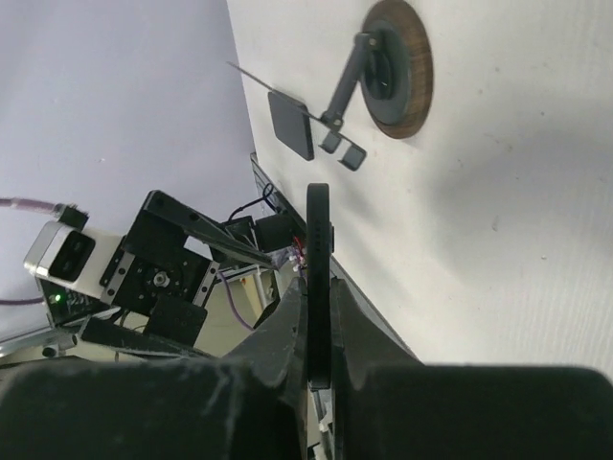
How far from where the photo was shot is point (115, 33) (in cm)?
79.7

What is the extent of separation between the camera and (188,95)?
0.889 metres

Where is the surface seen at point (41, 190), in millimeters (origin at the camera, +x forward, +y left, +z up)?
(867, 541, 81)

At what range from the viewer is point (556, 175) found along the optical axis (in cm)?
18.9

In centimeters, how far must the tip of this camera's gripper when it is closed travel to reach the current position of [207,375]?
11.7

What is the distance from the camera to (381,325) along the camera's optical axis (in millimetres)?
470

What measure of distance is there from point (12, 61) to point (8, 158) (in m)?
0.182

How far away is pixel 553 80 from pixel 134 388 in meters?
0.204

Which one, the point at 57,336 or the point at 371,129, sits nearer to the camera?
the point at 371,129

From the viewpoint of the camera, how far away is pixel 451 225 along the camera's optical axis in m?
0.282

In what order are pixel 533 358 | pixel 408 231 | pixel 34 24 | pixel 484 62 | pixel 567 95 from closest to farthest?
pixel 567 95 < pixel 484 62 < pixel 533 358 < pixel 408 231 < pixel 34 24

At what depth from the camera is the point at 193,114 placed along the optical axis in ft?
2.983

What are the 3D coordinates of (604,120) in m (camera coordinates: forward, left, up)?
(0.159, -0.120, 0.044)

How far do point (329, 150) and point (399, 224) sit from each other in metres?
0.091

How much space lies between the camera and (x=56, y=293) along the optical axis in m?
0.401

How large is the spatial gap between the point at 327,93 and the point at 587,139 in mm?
294

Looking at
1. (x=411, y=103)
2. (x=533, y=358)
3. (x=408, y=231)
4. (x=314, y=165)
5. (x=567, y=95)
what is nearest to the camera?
(x=567, y=95)

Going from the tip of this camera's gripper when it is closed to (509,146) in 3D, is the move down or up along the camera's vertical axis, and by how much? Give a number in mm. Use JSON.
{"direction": "up", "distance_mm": 63}

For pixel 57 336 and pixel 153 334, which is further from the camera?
pixel 57 336

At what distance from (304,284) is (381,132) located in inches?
9.51

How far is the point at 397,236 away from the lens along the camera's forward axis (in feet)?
1.199

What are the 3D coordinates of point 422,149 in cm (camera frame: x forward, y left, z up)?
(29.0, -8.3, 5.7)

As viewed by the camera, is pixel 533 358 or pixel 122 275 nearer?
pixel 533 358

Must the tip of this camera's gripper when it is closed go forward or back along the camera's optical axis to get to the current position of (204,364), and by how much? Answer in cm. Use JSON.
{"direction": "back", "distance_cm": 11.5}

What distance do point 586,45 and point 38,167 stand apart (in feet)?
3.108

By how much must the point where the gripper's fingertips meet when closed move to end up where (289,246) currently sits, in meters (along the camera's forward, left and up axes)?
(0.578, 0.034, -0.010)

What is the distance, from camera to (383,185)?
0.363 meters
